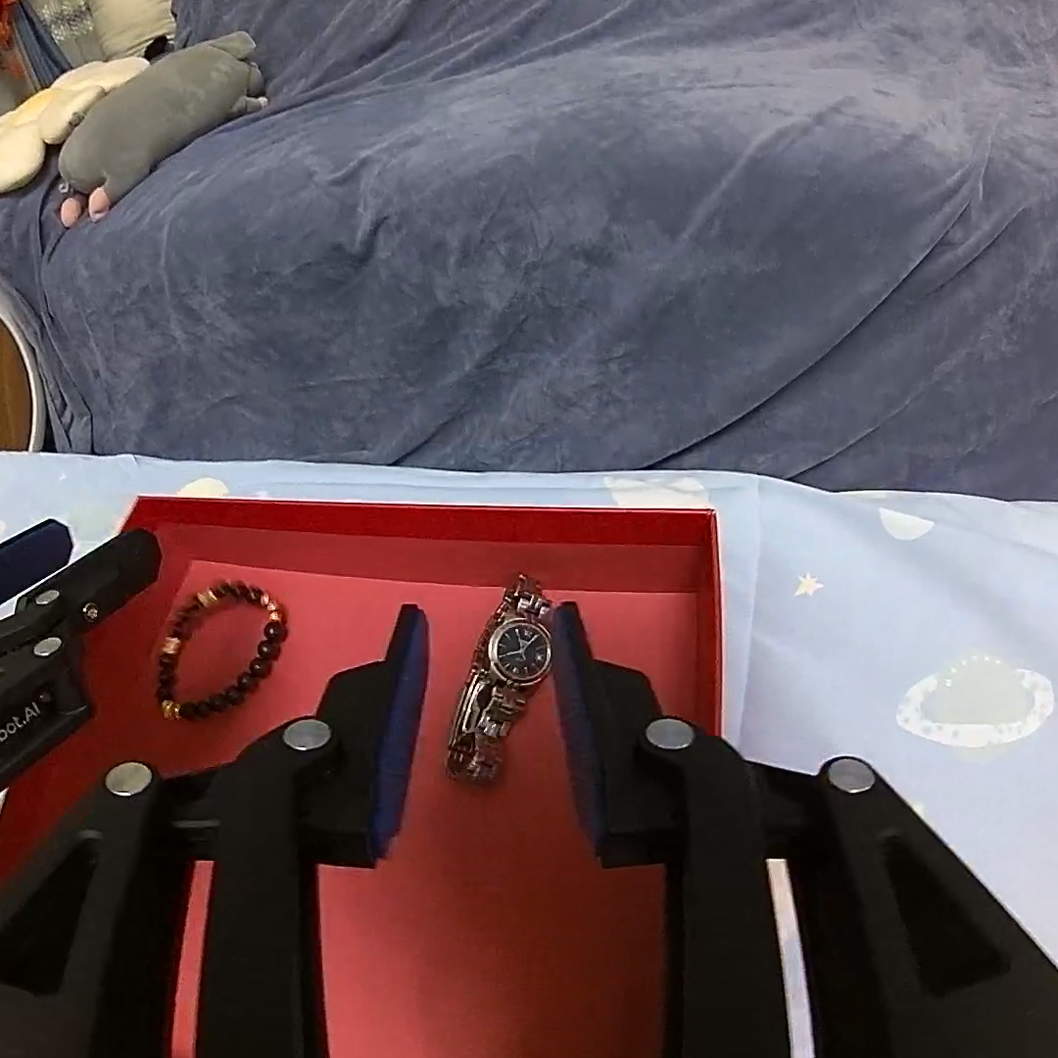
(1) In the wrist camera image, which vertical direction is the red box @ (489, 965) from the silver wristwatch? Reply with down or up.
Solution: down
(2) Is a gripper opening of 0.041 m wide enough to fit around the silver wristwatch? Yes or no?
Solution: yes
